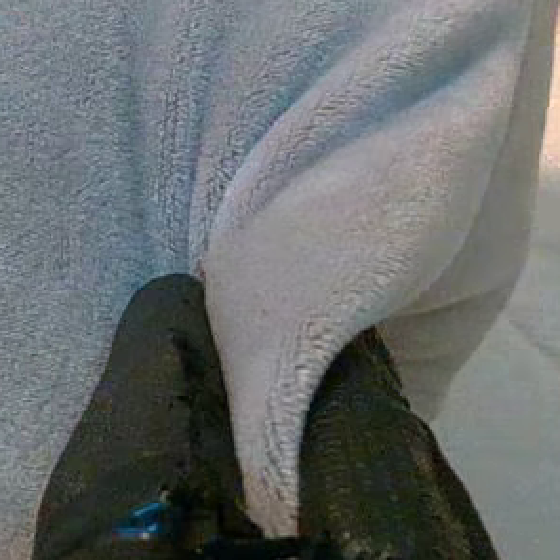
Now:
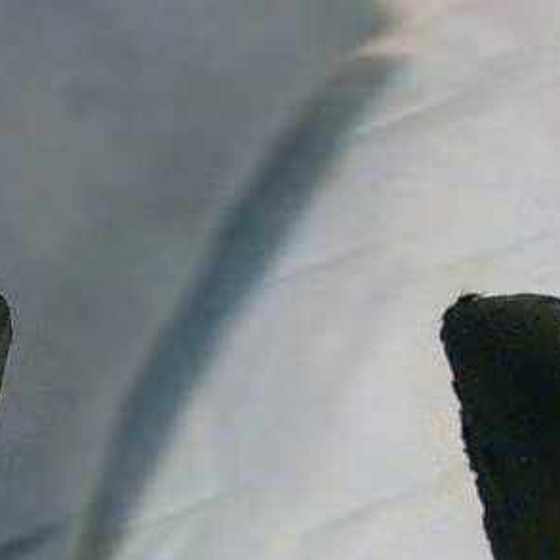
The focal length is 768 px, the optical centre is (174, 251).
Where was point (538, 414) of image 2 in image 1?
on the gripper
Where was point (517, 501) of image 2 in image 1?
on the gripper
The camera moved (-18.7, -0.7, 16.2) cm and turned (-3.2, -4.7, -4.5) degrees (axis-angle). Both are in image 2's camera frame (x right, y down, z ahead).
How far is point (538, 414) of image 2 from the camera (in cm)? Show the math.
Match in image 1: it moves with the camera, so can't triangulate
Depth by eye ≈ 8.0 cm
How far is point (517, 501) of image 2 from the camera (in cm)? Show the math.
Match in image 1: it moves with the camera, so can't triangulate
Depth by eye ≈ 8.5 cm
